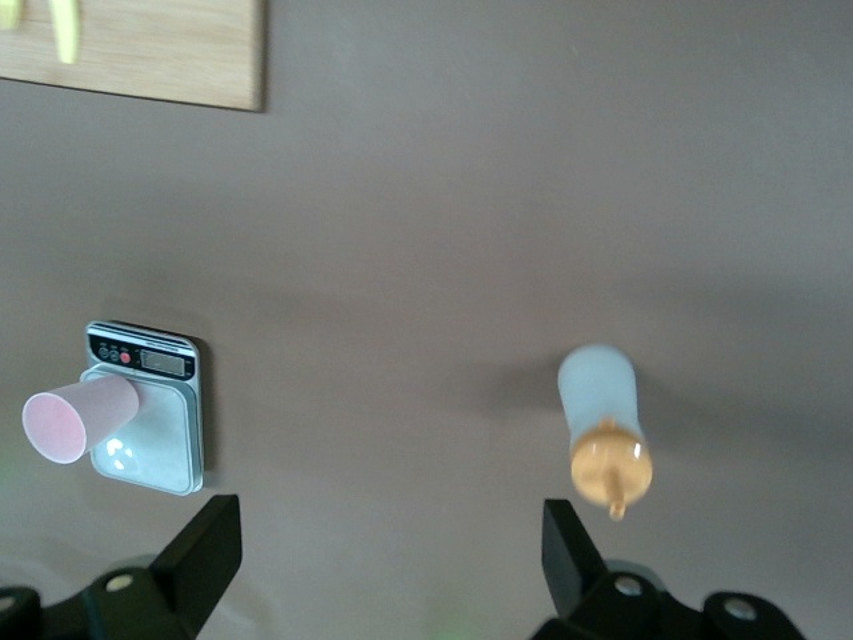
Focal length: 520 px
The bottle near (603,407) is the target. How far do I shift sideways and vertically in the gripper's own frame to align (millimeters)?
right: 143 mm, down: 30 mm
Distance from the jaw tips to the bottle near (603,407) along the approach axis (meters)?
approx. 0.219 m
